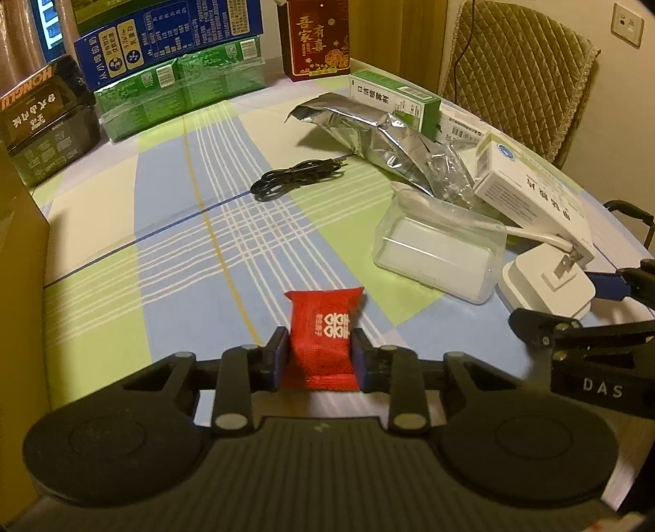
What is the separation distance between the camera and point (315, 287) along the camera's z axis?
7.86 inches

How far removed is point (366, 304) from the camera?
0.621 feet

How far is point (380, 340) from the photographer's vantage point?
172 mm

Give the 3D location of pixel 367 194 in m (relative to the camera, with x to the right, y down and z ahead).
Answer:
(0.040, -0.057, 0.258)

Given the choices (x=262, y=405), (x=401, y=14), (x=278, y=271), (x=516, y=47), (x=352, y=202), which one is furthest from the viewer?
(x=401, y=14)

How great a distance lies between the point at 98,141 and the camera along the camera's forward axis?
38.2cm

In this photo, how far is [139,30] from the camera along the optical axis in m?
0.272

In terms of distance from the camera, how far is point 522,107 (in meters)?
0.589

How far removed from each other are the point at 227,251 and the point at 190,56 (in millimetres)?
333

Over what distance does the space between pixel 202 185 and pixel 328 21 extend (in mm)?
337

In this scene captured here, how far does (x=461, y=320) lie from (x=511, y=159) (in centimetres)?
12.9

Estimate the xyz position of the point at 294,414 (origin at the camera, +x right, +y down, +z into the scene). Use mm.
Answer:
(-14, 80, 145)

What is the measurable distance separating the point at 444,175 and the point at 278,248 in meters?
0.141

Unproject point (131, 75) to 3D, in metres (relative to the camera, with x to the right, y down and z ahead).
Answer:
(-0.272, -0.265, 0.314)

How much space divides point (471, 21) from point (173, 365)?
0.960m

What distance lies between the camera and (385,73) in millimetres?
474

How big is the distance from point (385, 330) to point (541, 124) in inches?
29.24

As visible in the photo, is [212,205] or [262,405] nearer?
[262,405]

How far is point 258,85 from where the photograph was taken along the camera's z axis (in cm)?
42.7

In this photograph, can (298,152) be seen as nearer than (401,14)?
Yes

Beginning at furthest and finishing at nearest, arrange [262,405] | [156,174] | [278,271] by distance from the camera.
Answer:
[156,174]
[278,271]
[262,405]

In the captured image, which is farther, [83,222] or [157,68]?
[157,68]

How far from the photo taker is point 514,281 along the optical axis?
0.168 metres
